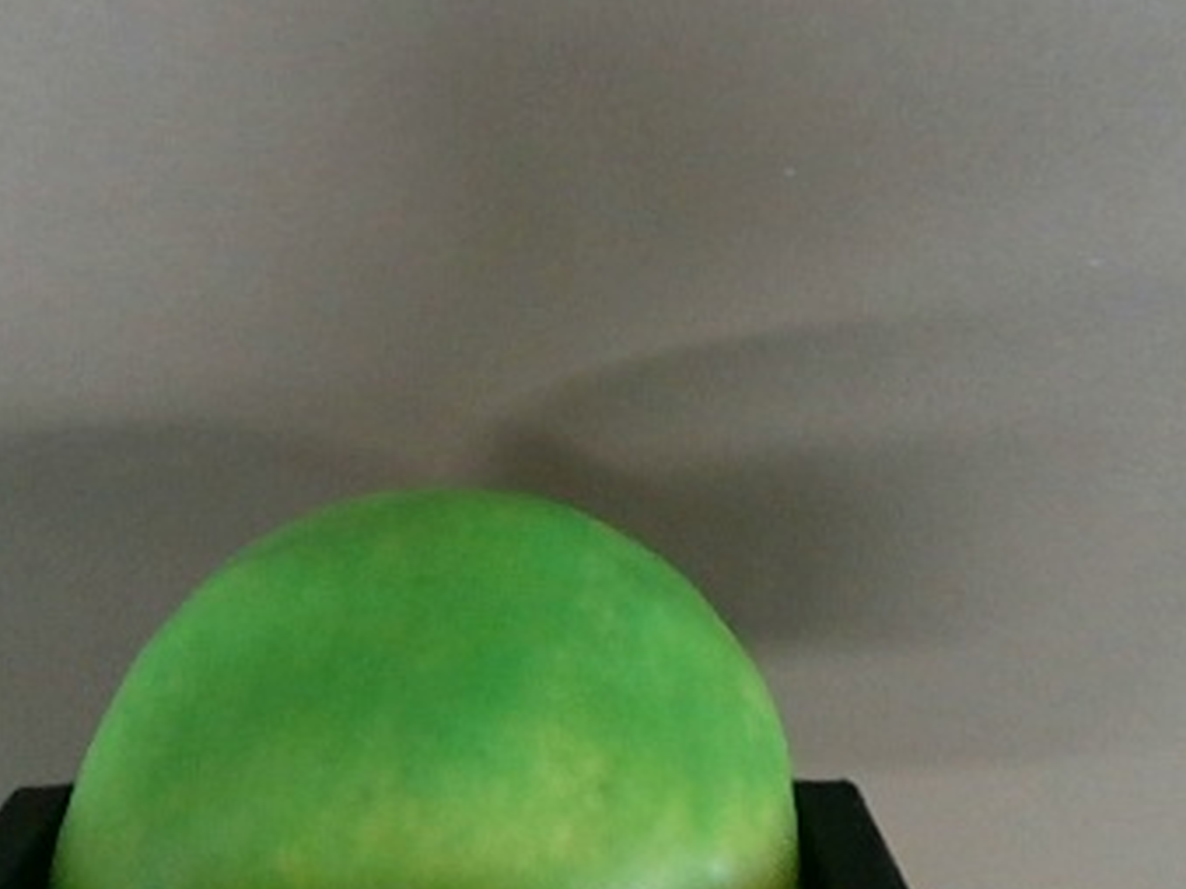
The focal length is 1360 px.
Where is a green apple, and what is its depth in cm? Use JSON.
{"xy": [428, 866], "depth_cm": 11.5}
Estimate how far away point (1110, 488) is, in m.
0.181
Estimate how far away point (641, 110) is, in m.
0.161
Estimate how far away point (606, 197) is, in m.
0.167
